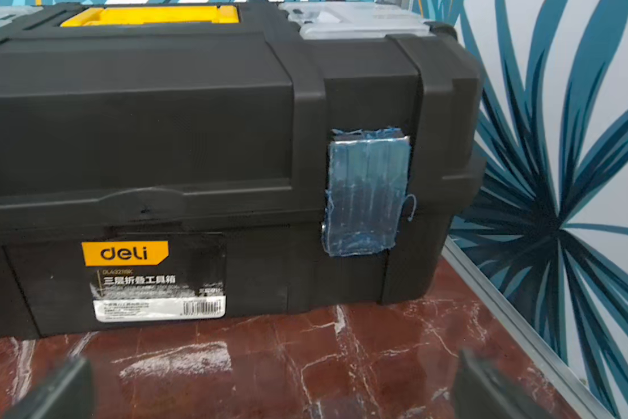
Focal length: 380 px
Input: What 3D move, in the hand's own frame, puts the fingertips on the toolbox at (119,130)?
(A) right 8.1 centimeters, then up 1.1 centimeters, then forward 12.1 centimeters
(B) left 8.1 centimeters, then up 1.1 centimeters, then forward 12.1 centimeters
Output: B
